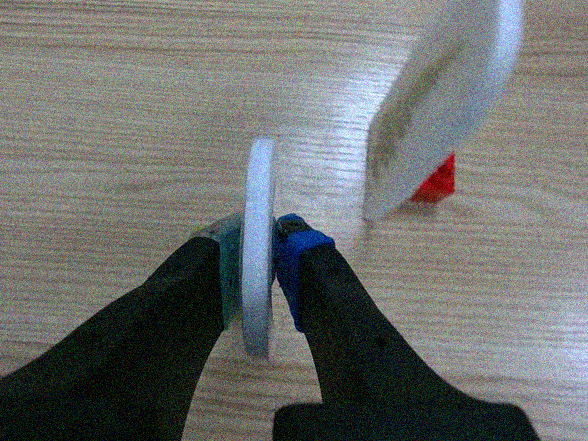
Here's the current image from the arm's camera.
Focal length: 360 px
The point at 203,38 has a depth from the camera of 8.3 inches.
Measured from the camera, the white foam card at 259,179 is 4.0 inches away.
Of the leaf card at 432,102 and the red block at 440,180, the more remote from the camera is the red block.
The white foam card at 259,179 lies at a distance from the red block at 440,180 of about 4.2 inches.
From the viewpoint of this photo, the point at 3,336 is 6.8 inches away.
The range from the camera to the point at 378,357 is 2.4 inches.
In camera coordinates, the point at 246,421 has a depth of 6.7 inches.
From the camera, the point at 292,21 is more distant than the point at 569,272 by 1.1 inches.
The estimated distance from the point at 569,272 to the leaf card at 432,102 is 5.6 inches.
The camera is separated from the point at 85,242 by 7.3 inches.
